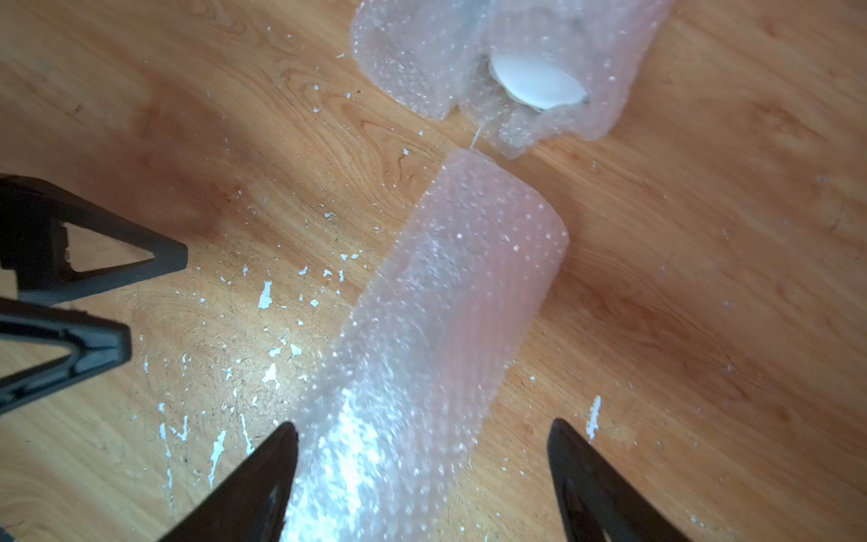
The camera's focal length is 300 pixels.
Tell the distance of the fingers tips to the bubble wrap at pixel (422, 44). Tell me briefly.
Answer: 19.8 cm away.
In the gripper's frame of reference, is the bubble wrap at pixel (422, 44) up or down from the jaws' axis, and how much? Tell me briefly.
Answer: It's 11.7 cm up in the gripper's frame.
